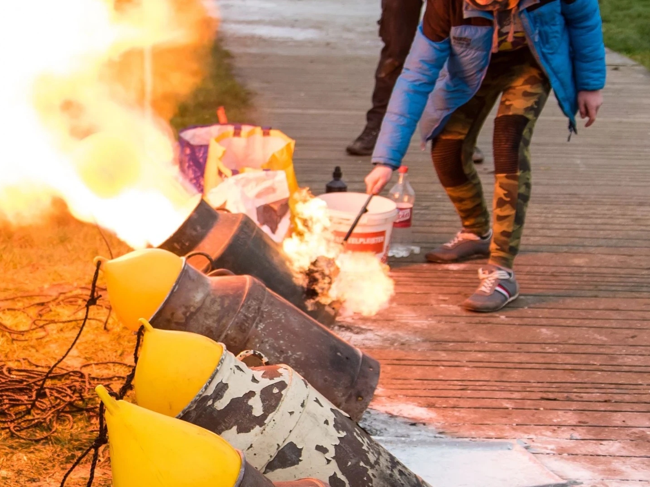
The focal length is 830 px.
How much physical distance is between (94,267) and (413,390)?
78.2 inches

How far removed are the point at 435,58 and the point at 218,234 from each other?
1.38 metres

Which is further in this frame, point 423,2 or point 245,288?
point 423,2

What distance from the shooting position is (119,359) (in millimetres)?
3550

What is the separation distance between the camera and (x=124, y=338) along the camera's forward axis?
3.74 meters

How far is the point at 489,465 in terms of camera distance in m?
2.88

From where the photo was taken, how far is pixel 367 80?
10325 millimetres

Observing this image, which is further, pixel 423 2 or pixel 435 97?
pixel 423 2

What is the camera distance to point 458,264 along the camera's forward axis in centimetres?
486

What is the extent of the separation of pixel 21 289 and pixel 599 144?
17.7ft

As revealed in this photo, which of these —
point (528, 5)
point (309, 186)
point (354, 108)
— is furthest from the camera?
point (354, 108)

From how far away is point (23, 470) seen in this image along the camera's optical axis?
274 cm

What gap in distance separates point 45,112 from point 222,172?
1.29 meters

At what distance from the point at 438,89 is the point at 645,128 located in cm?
476

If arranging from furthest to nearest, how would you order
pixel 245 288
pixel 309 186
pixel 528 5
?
1. pixel 309 186
2. pixel 528 5
3. pixel 245 288

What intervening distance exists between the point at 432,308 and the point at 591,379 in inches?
37.3

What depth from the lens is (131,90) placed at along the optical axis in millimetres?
8174

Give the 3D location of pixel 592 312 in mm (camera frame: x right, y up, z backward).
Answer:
(1366, -354, -4243)

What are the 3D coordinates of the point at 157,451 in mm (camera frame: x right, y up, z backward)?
(-366, -454, -1821)

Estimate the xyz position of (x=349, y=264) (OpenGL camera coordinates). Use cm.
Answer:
(13, -11, -451)

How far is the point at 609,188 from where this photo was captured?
6274mm

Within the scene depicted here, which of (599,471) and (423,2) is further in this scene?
(423,2)

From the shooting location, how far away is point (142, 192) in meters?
3.83
